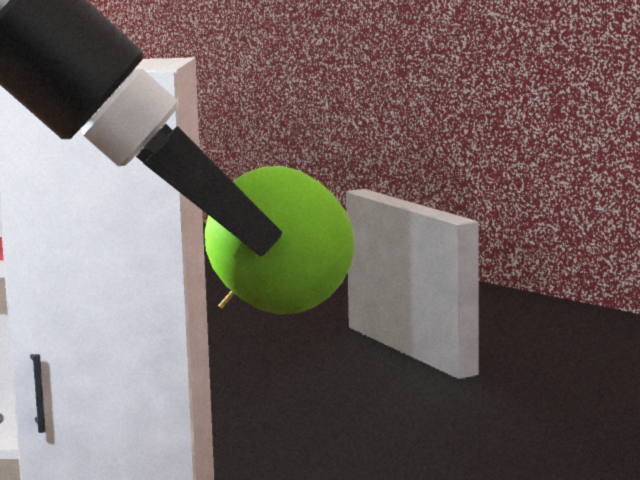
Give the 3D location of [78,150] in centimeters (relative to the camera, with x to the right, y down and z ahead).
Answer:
(-35.5, -13.2, 202.6)

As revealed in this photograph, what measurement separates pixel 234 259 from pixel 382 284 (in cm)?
314.7

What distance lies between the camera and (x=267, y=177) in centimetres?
68.1

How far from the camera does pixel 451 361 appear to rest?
3540 mm

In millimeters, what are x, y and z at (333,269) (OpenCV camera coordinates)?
(7, 15, 680)

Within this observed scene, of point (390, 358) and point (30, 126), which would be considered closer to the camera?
point (30, 126)

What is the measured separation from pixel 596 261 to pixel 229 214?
3.635 meters

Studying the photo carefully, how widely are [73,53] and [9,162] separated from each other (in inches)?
54.38

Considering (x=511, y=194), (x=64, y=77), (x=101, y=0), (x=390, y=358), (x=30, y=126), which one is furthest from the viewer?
(x=101, y=0)

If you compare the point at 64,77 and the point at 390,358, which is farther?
the point at 390,358

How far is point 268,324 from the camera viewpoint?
408.4cm

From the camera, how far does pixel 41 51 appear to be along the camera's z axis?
2.116 ft

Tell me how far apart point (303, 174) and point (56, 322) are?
1430 millimetres

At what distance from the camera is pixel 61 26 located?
25.48 inches

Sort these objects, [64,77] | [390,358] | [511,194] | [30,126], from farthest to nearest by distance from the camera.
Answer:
[511,194]
[390,358]
[30,126]
[64,77]

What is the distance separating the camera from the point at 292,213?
0.667m

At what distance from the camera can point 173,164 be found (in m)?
0.641

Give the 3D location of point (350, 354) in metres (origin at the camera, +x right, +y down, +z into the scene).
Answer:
(0.083, 0.313, 3.765)

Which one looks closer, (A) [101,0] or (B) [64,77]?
(B) [64,77]

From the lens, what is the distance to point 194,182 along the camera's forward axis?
645 millimetres

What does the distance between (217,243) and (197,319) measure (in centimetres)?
159.8

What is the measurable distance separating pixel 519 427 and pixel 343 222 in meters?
2.561

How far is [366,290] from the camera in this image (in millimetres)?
3896
